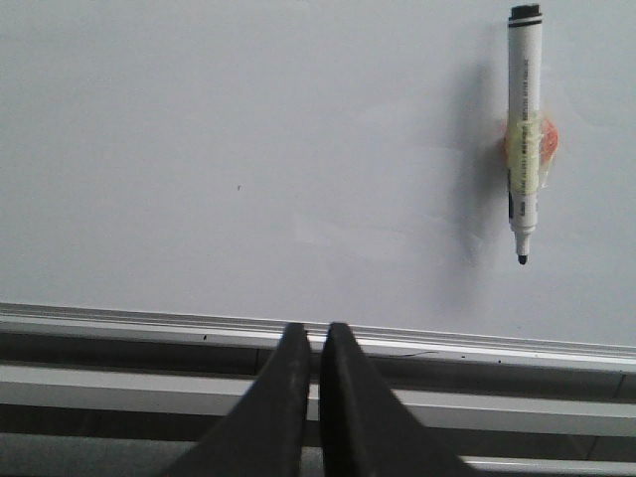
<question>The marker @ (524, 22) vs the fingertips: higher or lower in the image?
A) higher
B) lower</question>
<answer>A) higher</answer>
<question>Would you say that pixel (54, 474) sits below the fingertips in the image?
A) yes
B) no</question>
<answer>A) yes</answer>
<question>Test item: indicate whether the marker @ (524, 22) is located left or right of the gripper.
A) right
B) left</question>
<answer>A) right</answer>
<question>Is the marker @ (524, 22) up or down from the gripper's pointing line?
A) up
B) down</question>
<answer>A) up</answer>
